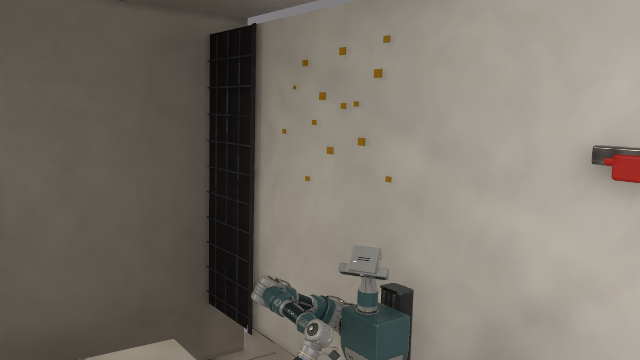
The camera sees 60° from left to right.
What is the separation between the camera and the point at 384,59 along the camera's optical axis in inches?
98.86

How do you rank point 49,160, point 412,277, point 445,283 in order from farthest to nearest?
point 49,160, point 412,277, point 445,283

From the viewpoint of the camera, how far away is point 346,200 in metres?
2.79

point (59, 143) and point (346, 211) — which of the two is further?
point (59, 143)

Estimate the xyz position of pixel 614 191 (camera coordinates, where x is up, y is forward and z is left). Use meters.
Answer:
(-0.035, 1.704, -0.908)

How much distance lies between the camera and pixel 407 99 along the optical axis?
240.5 cm

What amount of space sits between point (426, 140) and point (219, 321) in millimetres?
2635

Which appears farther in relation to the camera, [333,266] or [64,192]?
[64,192]

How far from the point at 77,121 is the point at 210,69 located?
0.98 meters

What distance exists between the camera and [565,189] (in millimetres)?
1833

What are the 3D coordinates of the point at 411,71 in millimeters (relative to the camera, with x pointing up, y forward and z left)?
(467, 2378, -394)

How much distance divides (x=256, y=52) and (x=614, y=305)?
97.42 inches

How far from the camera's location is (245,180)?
363.8cm

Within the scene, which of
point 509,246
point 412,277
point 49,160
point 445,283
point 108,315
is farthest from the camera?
point 108,315

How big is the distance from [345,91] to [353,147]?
0.28 meters

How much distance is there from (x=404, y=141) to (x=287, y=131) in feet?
3.15

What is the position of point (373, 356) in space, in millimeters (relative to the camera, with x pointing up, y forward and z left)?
(-600, 1880, -182)

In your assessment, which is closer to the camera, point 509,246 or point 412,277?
point 509,246

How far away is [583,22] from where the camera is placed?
1.76m

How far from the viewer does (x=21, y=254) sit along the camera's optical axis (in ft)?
11.22

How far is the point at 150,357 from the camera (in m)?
2.53

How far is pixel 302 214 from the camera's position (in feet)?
10.23

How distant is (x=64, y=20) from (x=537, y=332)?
3.15m
